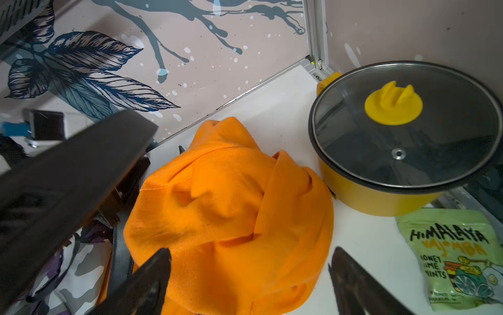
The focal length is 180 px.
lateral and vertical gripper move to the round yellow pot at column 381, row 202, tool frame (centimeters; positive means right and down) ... (15.0, 4.8)
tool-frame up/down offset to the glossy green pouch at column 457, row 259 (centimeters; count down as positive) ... 10.0
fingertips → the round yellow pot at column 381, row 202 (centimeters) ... 18.6
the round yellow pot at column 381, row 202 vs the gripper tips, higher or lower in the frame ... higher
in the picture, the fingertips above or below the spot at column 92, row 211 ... below
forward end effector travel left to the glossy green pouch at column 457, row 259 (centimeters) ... 6.9
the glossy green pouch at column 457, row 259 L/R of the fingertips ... right
